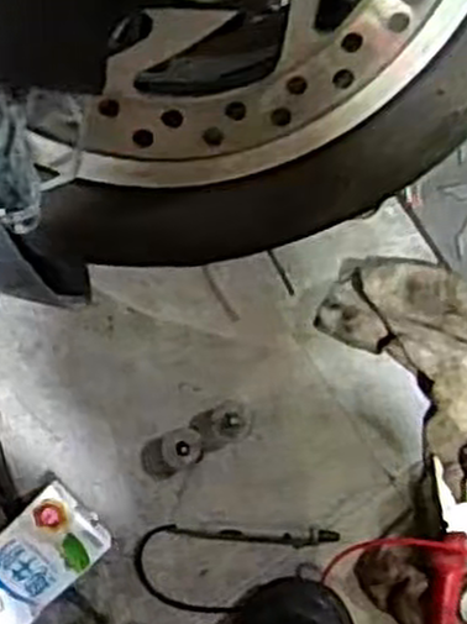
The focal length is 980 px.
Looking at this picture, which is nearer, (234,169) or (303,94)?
(303,94)

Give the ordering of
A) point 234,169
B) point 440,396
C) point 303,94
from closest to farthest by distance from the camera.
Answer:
point 303,94 → point 234,169 → point 440,396

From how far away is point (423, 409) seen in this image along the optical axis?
2.526ft

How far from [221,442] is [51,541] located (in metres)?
0.15

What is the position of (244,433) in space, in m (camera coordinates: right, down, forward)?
(0.008, 0.092, 0.742)

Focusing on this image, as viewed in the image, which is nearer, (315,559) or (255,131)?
(255,131)

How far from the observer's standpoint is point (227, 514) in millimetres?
751

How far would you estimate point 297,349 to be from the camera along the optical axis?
0.76 meters

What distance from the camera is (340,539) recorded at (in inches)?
29.96

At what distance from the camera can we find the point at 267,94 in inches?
10.69

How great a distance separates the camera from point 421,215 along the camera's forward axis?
2.528 feet

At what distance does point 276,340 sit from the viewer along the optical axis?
759 millimetres

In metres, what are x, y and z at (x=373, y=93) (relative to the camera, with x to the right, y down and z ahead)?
(0.040, -0.062, 0.293)

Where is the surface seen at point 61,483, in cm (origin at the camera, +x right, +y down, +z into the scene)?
(-13.3, 13.2, 74.3)

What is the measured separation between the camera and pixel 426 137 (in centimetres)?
29.8

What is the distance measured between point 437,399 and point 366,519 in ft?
0.36

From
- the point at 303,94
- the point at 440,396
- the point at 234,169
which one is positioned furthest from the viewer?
the point at 440,396

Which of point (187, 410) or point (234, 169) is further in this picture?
point (187, 410)

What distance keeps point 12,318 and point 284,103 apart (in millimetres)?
503

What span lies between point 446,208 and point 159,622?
38.7 cm

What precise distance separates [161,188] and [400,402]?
0.50m

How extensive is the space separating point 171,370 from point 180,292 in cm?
6.0

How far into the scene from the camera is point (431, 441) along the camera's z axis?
77.2cm
